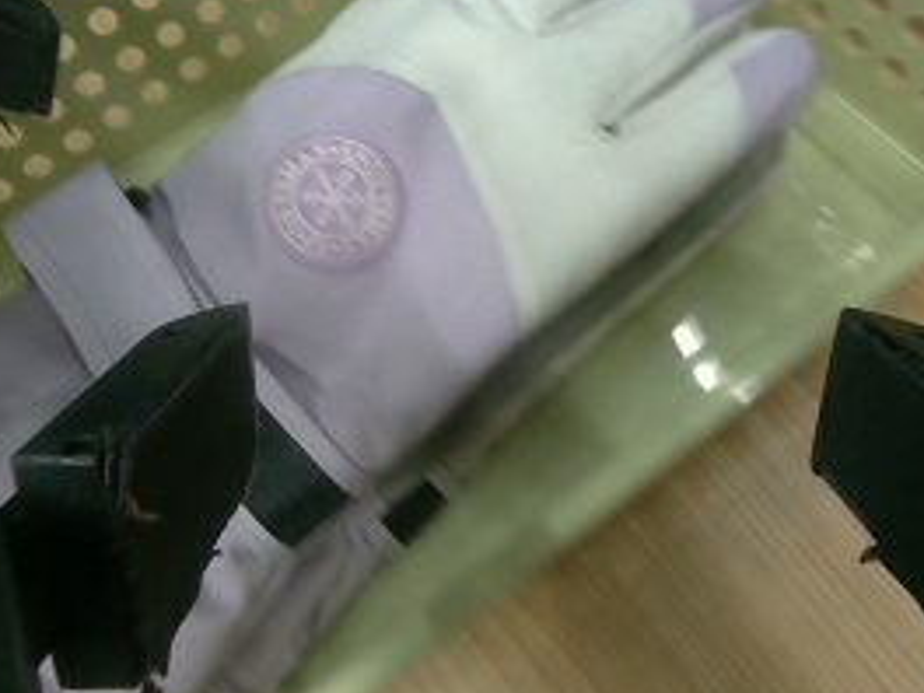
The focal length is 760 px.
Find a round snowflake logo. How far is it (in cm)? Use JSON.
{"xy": [334, 187], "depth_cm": 16.4}
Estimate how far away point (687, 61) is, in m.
0.177
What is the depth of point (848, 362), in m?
0.088
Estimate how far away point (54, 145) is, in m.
0.246
